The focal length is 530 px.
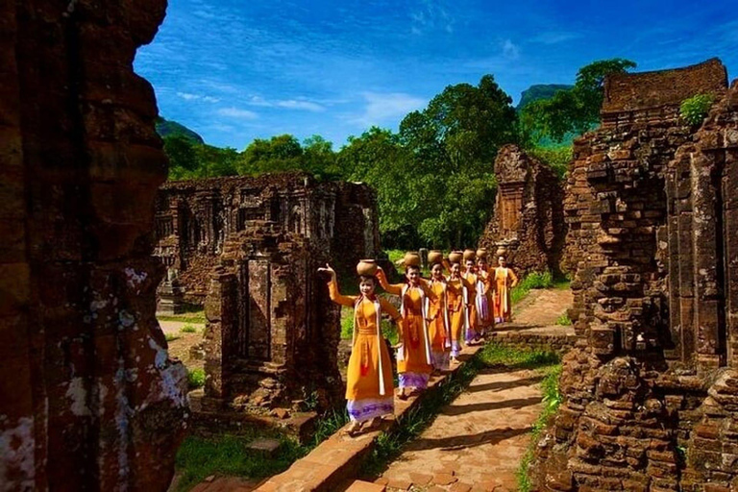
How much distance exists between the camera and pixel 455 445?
586cm

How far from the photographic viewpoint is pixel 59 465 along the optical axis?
1.63 m

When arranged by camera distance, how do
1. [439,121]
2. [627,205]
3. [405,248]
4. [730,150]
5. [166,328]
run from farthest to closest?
[405,248] > [439,121] > [166,328] > [627,205] > [730,150]

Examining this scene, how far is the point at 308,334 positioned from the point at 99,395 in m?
6.13

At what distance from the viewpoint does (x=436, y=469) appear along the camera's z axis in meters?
5.22

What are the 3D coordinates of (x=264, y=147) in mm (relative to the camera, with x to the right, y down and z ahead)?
(-9069, -8568, 45750)

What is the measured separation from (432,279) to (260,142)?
4010 cm

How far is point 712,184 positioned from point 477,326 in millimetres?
7144

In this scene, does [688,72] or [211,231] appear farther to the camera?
[211,231]

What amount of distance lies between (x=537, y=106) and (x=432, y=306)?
30.8 meters

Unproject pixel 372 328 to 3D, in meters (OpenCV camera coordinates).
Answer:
(0.04, 0.92, 5.90)

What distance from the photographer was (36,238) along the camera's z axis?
157cm

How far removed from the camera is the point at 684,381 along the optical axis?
4438 mm

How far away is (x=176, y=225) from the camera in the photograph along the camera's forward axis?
77.3ft

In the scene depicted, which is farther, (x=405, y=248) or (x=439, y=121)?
(x=405, y=248)

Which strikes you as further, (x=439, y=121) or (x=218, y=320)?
(x=439, y=121)

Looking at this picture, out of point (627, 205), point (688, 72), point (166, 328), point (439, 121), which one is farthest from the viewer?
point (439, 121)

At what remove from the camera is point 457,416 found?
271 inches

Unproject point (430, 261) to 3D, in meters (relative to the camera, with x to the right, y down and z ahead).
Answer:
(1.06, 0.27, 8.98)

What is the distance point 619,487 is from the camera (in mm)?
4176

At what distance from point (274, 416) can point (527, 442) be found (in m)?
3.12

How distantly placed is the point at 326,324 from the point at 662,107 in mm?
5161

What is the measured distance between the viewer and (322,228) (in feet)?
73.3
